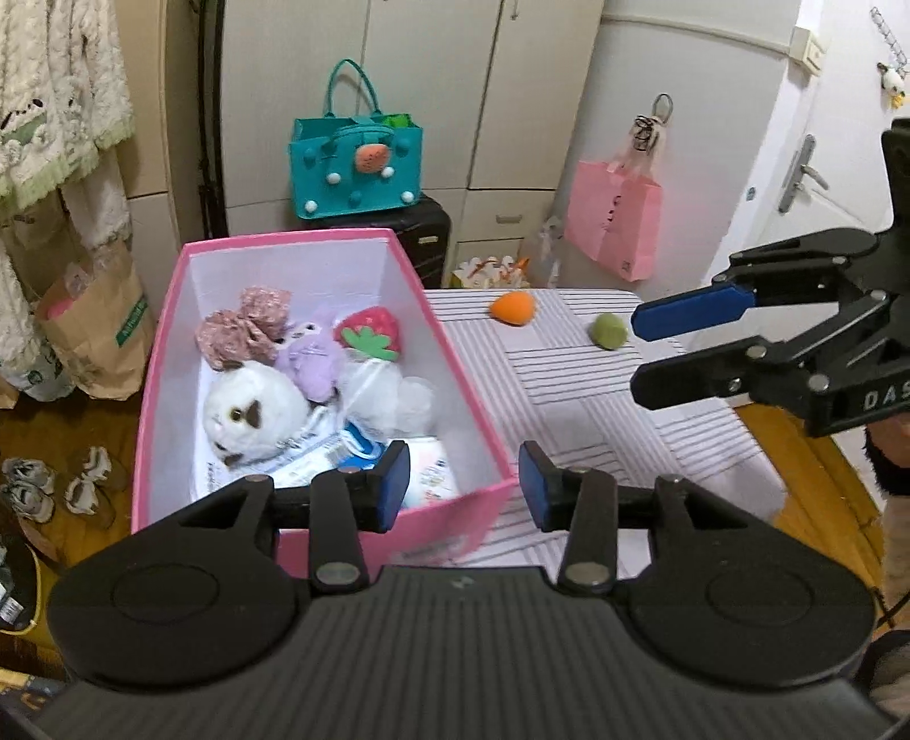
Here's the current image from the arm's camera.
> i wonder if the orange soft toy near (x=513, y=307) is wider than 39 millimetres
Yes
> Which is further into the scene, the black suitcase or the orange soft toy near (x=513, y=307)?
black suitcase
> What's the z-distance of the teal felt bag near (x=358, y=163) from the camera? [mm] Leave out the unit.
807
